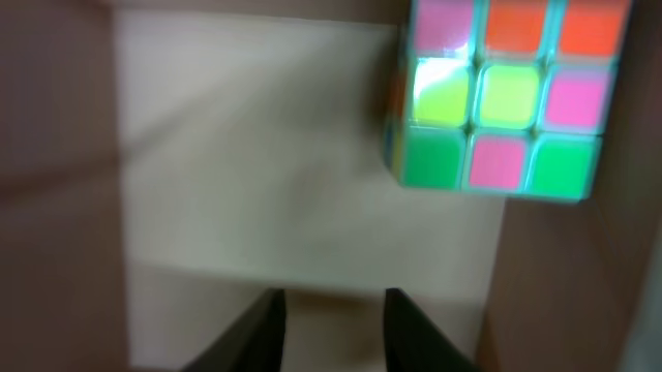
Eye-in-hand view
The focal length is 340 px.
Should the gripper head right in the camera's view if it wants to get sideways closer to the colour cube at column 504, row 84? yes
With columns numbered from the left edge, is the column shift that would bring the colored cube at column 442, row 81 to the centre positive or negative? negative
